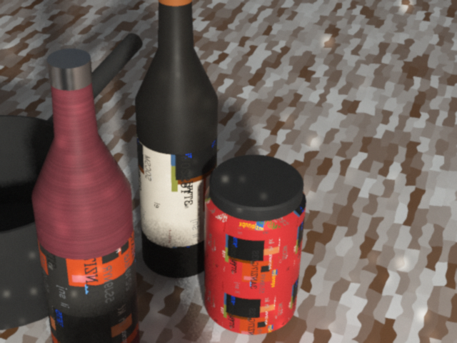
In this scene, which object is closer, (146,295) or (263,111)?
(146,295)

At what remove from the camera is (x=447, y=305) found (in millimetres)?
810

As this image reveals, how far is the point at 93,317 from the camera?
66.3 centimetres

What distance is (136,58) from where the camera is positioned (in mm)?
1216

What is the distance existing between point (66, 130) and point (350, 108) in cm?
59.9

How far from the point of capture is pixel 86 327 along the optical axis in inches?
26.34

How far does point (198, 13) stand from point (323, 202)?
0.526 metres

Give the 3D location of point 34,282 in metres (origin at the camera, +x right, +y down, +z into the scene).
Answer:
(-0.176, 0.101, 0.751)

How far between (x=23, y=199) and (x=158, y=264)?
191mm

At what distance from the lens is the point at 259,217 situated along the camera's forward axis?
27.12 inches

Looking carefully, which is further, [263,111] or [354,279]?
[263,111]

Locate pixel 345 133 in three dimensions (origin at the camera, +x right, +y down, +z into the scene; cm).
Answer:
(15.1, -4.9, 106.3)

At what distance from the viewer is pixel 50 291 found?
66.2 cm

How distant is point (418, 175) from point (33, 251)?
0.482m

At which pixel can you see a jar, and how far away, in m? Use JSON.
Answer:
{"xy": [253, 243], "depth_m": 0.700}

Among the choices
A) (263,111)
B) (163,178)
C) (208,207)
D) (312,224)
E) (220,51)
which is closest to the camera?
(208,207)

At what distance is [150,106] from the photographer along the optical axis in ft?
2.393

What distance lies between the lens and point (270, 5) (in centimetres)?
138.3
